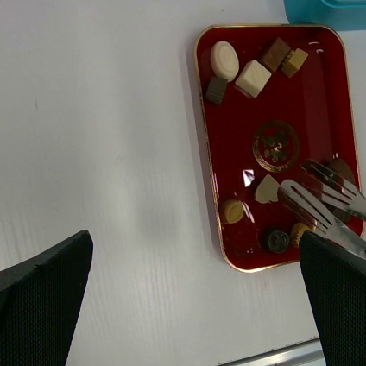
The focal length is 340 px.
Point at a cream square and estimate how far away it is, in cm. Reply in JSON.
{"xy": [254, 77], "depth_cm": 33.2}
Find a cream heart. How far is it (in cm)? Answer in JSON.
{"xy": [268, 188], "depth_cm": 34.2}
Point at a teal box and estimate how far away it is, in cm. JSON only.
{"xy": [357, 13], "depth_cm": 34.0}
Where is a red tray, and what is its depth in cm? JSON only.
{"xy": [314, 104], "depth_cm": 36.9}
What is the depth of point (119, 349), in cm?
31.5
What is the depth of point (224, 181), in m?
0.34
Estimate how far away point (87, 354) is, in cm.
30.7
